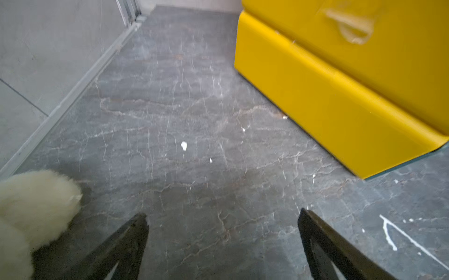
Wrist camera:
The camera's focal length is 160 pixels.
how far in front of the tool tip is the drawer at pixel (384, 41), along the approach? Around 5.2 cm.
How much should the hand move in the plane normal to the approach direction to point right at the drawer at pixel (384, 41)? 10.3 cm right, 9.2 cm up.
